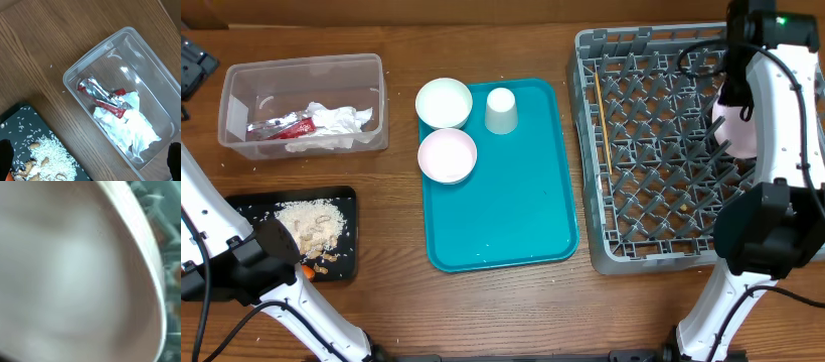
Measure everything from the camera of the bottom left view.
Estimate how far from the lens point (60, 283) is. Give it in cm.
=> 18.1
is the large white plate at (4, 228) closer than 22 cm to the camera
=> Yep
How far off is point (73, 286) from whoever took this picture? Give it in cm.
=> 17.7
What's the camera's distance to point (112, 308)? Give it in cm.
=> 16.6
Which one is more in the foreground, point (12, 250) or point (152, 339)?
=> point (152, 339)
Range to point (23, 293)? Give it in cm.
=> 20.3
Camera-to-point (179, 223) range? Give it in cm.
=> 31.2
Estimate the real-world distance between the large white plate at (4, 228) and point (152, 339). Give it in cm.
=> 9.1
